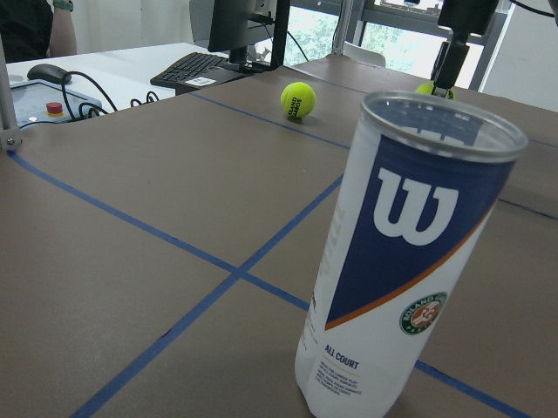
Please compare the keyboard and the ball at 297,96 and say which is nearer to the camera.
the ball

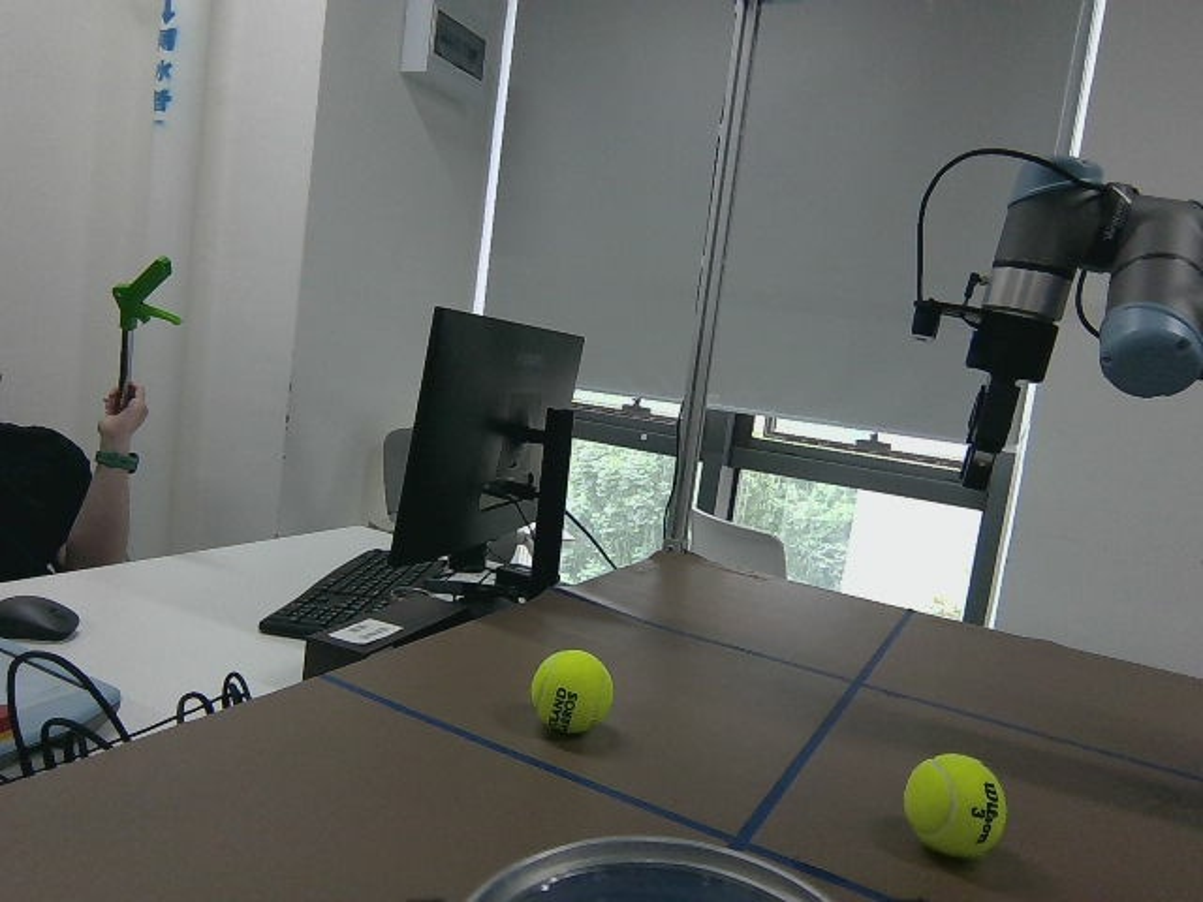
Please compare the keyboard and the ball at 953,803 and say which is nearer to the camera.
the ball

